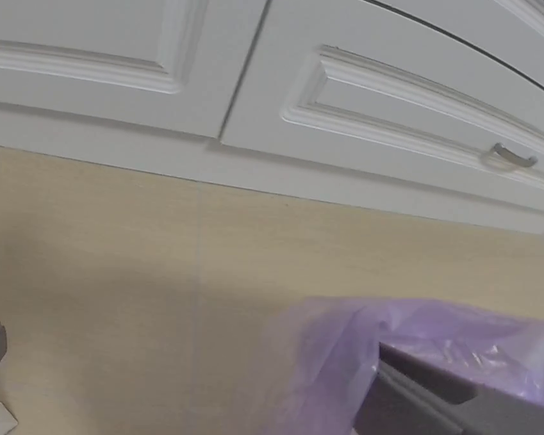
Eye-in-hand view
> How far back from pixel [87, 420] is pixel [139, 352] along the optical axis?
5.1 centimeters
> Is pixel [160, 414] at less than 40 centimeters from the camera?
yes
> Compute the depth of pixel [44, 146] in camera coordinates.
31.8 centimeters
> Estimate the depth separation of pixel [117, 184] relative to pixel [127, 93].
8.5 centimeters
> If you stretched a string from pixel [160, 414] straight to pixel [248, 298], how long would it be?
14.4 centimeters
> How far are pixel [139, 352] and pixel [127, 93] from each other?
24.1 centimeters
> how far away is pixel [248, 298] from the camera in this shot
35.5 centimeters
